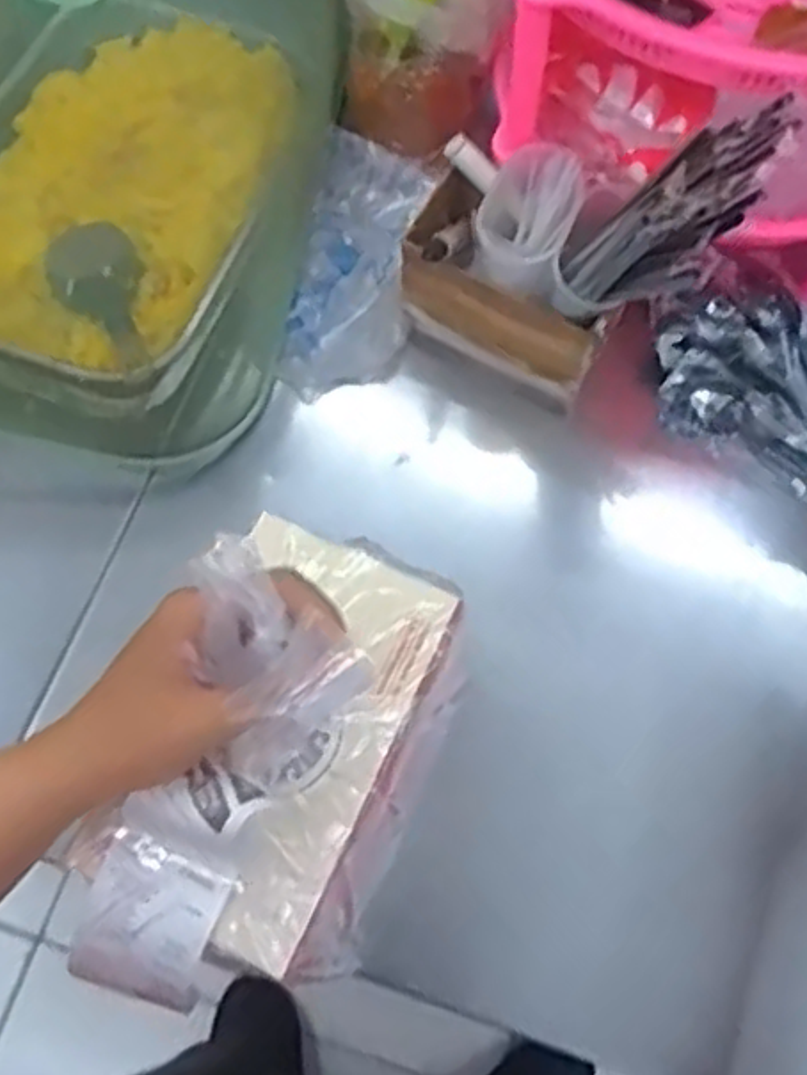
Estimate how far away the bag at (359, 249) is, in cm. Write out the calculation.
Edge pixels: (373, 143), (309, 402)
Physical span ≈ 17.6 cm
Apparent span = √((373 - 309)² + (402 - 143)²) = 267 px
Focal length ≈ 1030 px
Depth = focal length × physical span / apparent span = 1030 × 17.6 / 267 = 67.9 cm
